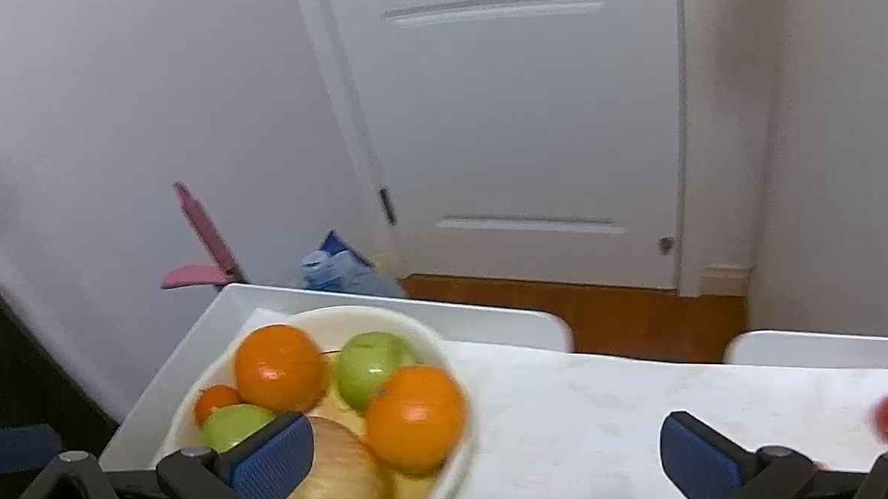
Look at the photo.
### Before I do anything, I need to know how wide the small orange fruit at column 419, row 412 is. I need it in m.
0.055 m

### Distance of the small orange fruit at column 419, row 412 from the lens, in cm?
27.1 cm

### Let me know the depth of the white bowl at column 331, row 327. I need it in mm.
386 mm

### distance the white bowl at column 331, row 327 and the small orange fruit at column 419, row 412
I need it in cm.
14.2 cm

